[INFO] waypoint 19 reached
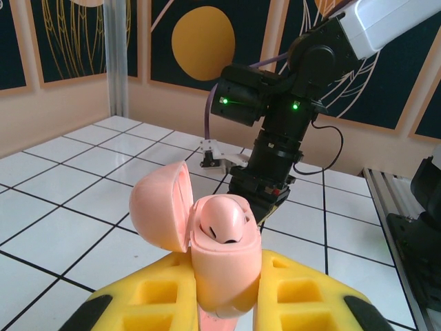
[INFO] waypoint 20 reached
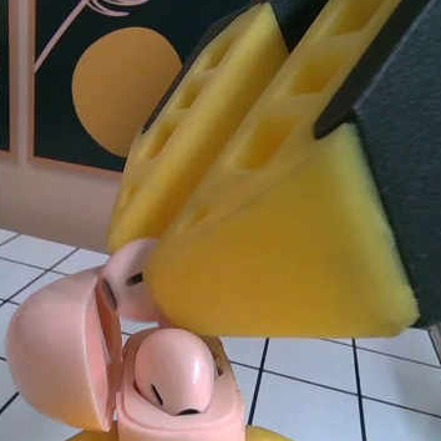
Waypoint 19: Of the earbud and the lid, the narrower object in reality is the earbud.
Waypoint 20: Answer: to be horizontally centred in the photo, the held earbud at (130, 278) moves right.
